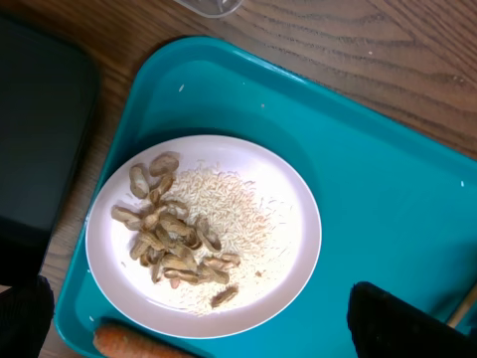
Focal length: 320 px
[request] Would the right arm have the shorter reach to the carrot, if arms stood at the photo's left and right edges?
(a) yes
(b) no
[reply] b
[request] Would the carrot be cut away before the middle if you cropped the photo bit by bit from its left side?
(a) yes
(b) no
[reply] a
[request] Would the test x > width / 2 evaluate to true for the teal tray at (417, 205)?
(a) yes
(b) no
[reply] a
